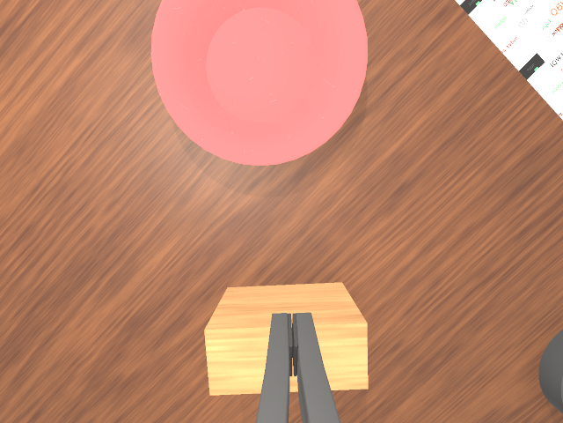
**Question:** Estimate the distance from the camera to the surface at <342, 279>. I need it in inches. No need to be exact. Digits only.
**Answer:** 8

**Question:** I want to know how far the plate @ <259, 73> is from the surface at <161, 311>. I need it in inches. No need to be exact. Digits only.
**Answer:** 8

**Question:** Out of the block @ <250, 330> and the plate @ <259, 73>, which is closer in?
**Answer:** block

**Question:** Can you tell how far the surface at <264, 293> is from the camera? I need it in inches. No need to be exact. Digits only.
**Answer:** 7

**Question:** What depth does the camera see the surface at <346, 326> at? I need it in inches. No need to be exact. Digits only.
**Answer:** 6

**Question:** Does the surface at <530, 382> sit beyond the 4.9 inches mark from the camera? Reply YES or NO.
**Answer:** YES

